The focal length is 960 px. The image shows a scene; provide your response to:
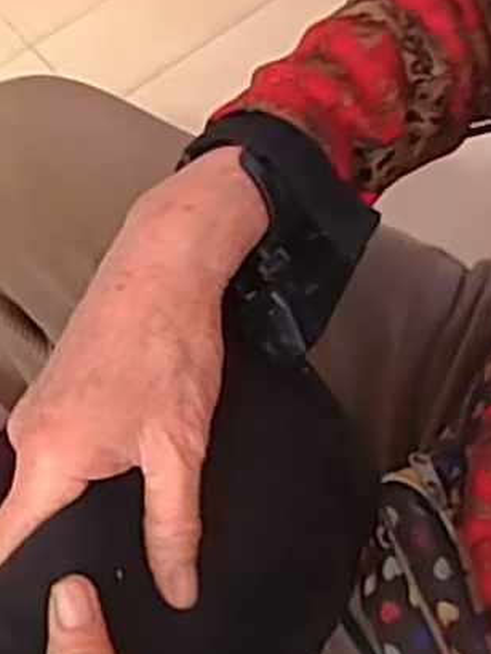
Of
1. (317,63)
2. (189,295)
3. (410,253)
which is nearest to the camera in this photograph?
(189,295)

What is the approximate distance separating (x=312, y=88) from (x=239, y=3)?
84.3cm

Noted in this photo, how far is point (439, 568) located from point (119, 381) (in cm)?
16.5

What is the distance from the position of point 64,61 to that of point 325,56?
31.35 inches

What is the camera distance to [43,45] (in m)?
1.119

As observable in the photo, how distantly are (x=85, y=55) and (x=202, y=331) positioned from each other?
0.858m

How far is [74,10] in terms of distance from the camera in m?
1.164

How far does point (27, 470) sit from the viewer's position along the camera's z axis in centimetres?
32.8

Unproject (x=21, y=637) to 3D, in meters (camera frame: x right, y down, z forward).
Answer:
(-0.071, 0.099, 0.306)

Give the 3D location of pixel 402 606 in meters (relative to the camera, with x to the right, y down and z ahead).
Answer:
(0.072, 0.129, 0.433)

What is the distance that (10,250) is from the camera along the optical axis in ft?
1.778

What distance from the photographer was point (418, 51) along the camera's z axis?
39.0 cm

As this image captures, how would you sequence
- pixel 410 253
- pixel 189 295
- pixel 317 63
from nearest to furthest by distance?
pixel 189 295 → pixel 317 63 → pixel 410 253

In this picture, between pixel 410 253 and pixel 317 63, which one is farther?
pixel 410 253

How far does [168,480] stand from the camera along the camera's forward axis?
13.23 inches

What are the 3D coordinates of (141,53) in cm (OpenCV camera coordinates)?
(-11.7, -30.9, 112.9)

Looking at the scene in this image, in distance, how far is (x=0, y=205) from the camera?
0.526m

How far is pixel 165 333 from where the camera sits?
1.080 ft

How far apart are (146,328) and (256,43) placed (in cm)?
87.5

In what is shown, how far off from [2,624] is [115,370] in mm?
90

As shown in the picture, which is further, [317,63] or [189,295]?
[317,63]

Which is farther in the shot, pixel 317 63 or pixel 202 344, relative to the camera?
pixel 317 63

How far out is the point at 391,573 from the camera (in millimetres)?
440
